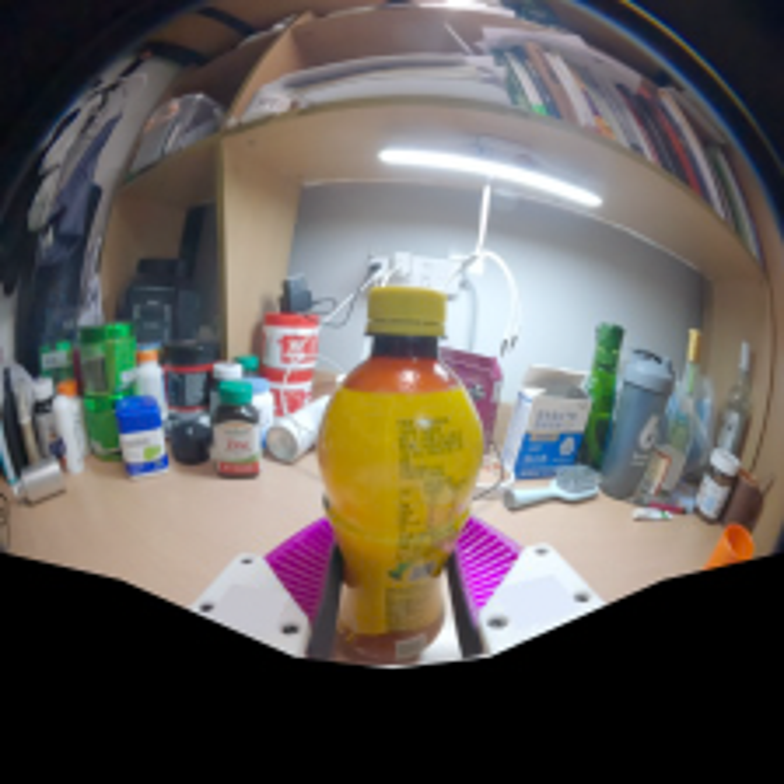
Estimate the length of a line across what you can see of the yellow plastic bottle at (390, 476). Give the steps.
Physical span: about 4.2 cm
Edge pixels: (323, 476), (474, 476)
Span in the image = 474 - 323 = 151 px
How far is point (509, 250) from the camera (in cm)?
56.9
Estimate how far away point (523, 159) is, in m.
0.320
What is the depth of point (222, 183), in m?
0.311
